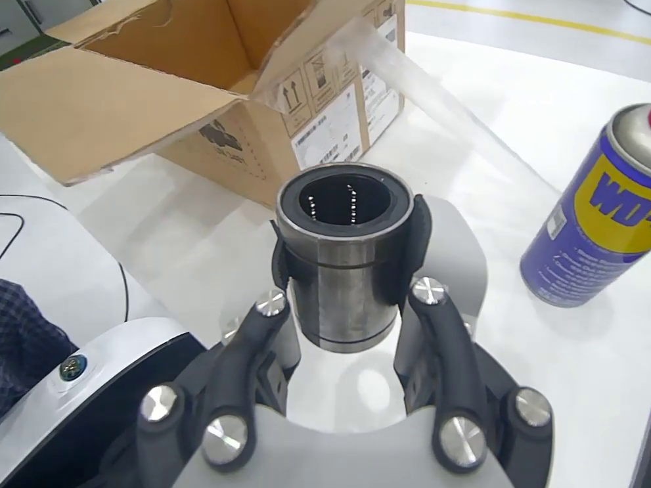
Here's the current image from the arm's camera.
In real life, the metal cylinder located at (360, 269) is about 8 cm long.
The metal cylinder located at (360, 269) is roughly 4 cm across.
The image puts the cardboard box at a depth of 47 cm.
